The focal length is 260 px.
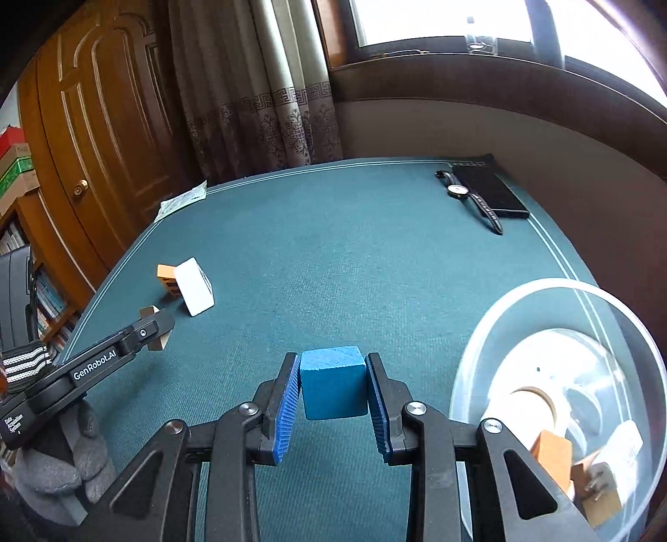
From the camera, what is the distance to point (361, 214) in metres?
0.32

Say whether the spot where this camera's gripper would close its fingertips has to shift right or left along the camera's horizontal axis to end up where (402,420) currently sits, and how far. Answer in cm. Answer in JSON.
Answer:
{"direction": "right", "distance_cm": 2.1}

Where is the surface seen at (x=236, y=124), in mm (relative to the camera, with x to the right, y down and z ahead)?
(-332, -572, 684)

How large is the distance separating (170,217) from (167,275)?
32.0 centimetres

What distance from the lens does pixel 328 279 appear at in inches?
9.91

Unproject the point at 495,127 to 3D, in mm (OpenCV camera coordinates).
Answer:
(317, -329, 356)

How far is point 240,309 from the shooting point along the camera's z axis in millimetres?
244

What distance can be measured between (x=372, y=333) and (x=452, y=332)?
0.211 ft

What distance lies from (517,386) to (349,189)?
1.164 ft

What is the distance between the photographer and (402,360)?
179mm

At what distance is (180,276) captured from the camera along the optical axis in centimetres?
24.8

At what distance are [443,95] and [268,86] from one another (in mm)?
496

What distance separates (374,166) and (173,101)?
1.01 m

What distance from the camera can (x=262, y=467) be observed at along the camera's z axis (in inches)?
5.45

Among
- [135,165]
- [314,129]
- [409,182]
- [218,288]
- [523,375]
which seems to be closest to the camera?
[523,375]

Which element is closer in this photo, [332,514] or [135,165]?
[332,514]

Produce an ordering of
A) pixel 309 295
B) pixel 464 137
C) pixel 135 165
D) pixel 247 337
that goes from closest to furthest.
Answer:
pixel 247 337, pixel 309 295, pixel 464 137, pixel 135 165

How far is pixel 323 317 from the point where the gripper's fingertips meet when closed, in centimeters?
9.3

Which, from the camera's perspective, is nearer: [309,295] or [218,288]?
[309,295]

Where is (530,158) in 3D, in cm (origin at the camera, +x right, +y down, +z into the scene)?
(37.8, -26.2, 33.8)

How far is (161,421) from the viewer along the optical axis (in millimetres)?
167

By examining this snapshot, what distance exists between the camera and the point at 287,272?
0.27 meters

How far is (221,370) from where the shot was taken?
198mm

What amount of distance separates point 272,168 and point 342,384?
0.79 m

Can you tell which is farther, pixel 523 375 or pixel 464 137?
pixel 464 137

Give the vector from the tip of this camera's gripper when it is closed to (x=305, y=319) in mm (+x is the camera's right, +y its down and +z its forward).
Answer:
(-26, -14, 92)

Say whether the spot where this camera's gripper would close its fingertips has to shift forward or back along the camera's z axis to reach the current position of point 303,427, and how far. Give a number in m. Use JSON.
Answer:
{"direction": "forward", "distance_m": 0.028}
